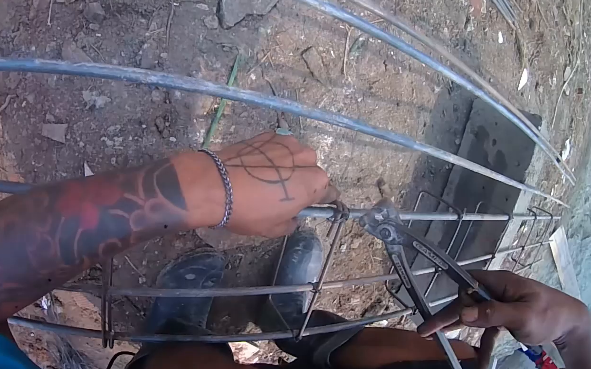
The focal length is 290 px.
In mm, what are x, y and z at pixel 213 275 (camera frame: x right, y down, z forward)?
(-134, 150, 451)

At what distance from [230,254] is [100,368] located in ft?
1.493

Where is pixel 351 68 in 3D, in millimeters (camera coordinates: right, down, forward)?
(93, -192, 450)

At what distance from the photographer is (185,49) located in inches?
13.53

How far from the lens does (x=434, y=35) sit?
0.512m

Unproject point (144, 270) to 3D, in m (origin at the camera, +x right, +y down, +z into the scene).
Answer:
(-0.256, 0.145, 0.432)

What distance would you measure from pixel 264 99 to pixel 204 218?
9.3cm

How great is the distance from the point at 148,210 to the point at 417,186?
2.139 ft

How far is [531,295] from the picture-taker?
161 millimetres

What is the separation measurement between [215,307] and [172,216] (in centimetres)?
44.8

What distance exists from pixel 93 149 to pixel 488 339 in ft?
1.692

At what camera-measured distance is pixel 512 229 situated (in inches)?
21.08

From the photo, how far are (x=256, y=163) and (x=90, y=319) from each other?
1.698ft

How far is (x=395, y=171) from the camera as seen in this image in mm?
590

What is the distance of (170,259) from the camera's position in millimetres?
437

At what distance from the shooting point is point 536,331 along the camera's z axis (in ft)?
0.478

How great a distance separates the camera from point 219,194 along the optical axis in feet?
0.556

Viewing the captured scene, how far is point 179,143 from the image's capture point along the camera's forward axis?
0.391 m
